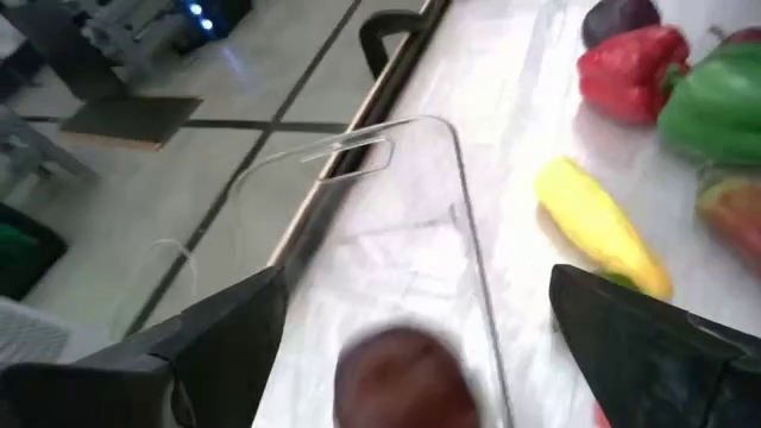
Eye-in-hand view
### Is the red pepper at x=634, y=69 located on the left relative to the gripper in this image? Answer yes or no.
no

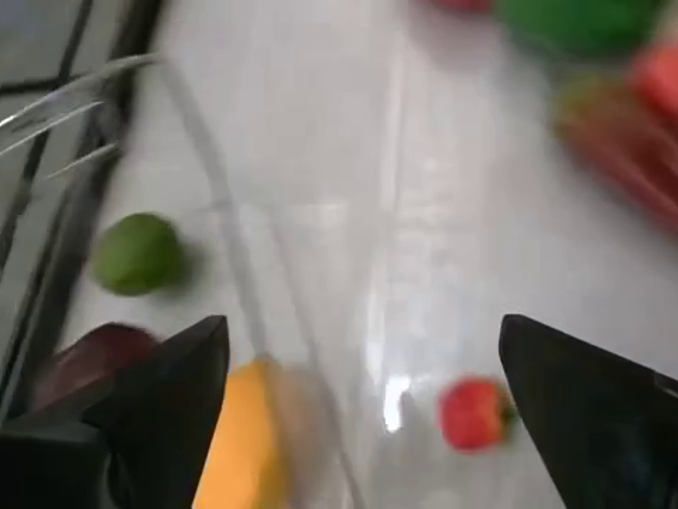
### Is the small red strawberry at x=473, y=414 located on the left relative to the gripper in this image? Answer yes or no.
no

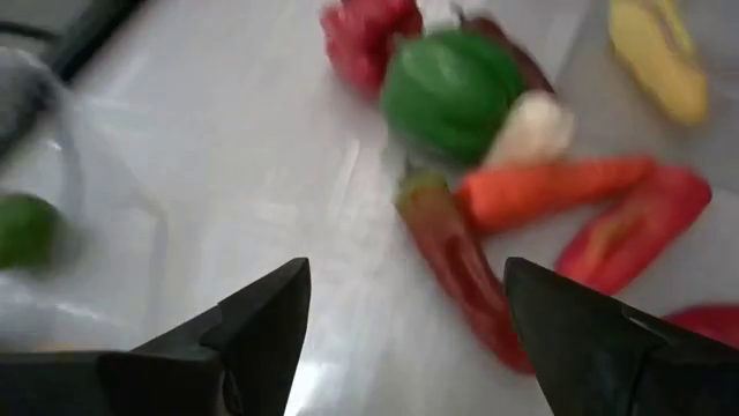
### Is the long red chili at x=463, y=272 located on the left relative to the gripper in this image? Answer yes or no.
no

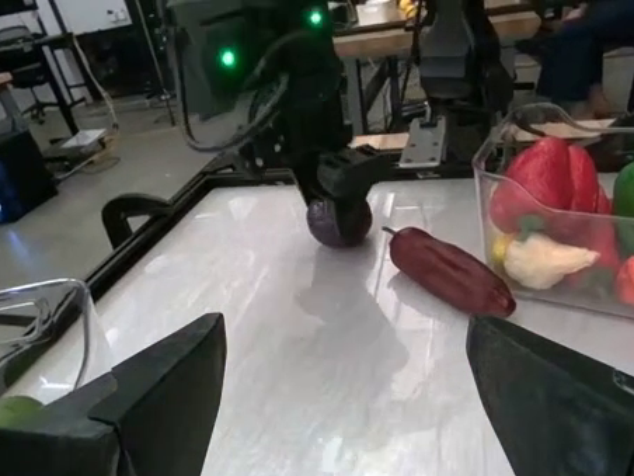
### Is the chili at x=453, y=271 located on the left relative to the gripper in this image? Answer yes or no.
no

